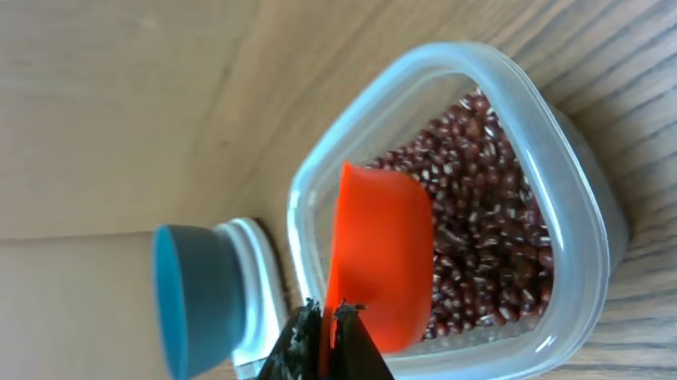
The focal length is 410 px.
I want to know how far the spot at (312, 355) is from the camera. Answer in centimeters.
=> 7.1cm
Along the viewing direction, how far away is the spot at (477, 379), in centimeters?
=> 13.9cm
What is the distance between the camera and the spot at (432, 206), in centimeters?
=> 19.2cm
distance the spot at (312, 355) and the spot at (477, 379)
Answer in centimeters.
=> 9.2cm
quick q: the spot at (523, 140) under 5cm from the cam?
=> no
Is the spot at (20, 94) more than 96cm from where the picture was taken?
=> no
